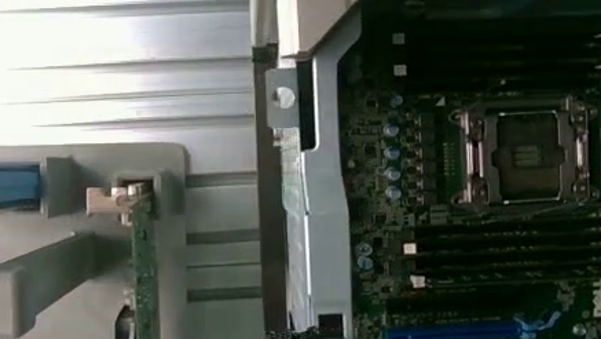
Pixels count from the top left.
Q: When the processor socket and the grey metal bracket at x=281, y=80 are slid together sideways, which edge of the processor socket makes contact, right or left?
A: Left.
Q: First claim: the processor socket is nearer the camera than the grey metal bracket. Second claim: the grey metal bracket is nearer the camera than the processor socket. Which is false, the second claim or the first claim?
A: The first claim.
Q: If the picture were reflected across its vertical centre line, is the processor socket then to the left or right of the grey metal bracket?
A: Left.
